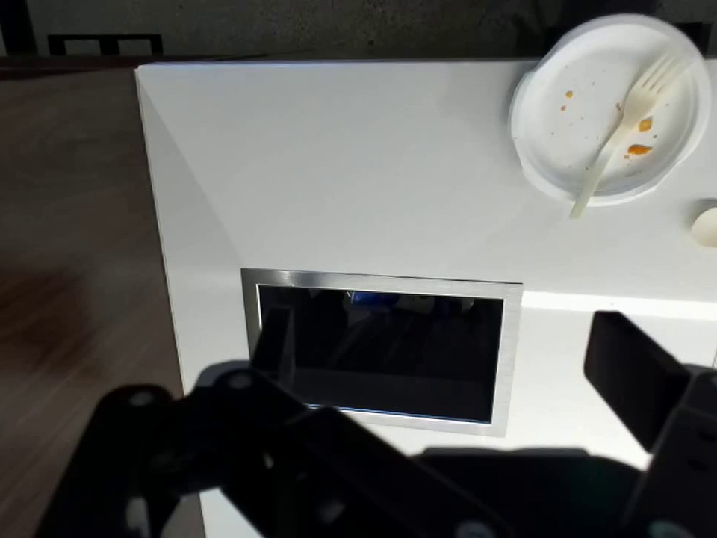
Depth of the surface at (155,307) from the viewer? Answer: around 0.578 meters
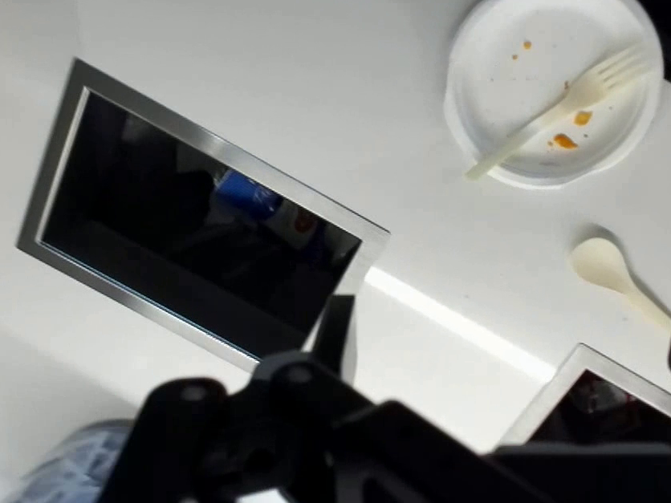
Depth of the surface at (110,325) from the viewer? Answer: around 0.581 meters
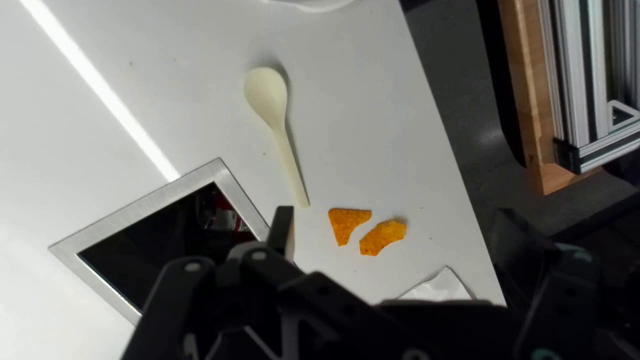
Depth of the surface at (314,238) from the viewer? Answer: around 0.393 meters
